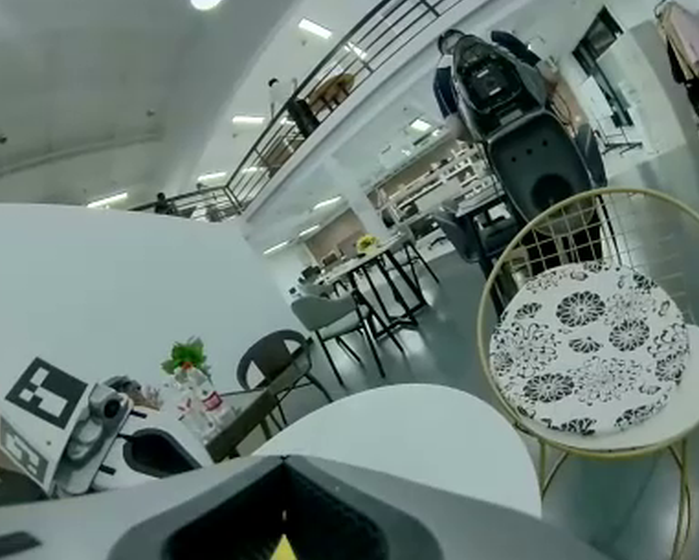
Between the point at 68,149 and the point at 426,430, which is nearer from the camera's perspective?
the point at 426,430

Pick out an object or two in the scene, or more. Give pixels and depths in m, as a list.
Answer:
- corn cob (281, 559): 0.194 m

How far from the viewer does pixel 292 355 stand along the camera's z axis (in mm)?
1951

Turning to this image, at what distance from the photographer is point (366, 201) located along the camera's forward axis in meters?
4.644

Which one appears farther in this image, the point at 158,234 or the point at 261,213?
the point at 261,213

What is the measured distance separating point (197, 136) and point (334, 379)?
5468 millimetres

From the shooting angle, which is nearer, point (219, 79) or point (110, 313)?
point (110, 313)

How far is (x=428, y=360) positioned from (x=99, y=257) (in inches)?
116.71

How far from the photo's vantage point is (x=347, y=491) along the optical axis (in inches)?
2.61

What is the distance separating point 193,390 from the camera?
2.589 feet

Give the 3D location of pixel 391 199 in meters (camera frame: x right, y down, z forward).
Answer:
(0.696, -1.307, 4.581)

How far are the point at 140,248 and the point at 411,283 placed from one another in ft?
9.280

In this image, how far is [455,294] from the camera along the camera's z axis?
2688 mm

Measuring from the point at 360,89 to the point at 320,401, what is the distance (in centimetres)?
415.4

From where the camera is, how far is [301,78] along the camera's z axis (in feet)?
15.142

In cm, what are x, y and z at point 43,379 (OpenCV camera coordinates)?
(-23.0, 6.8, 12.3)

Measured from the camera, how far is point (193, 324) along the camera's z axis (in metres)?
2.376

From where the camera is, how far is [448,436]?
0.305 metres
